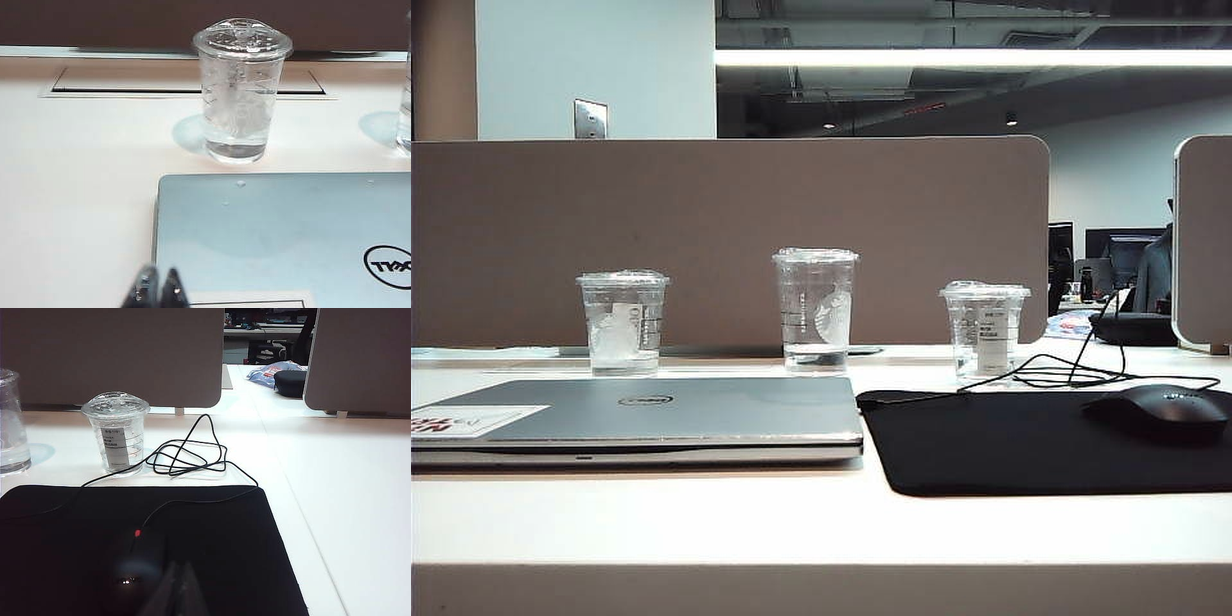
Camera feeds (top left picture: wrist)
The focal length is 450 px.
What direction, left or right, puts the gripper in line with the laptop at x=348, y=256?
right
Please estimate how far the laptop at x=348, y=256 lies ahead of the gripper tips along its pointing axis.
16.4 cm
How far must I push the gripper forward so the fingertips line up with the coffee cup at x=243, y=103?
30.7 cm
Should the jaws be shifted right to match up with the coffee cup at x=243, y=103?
yes
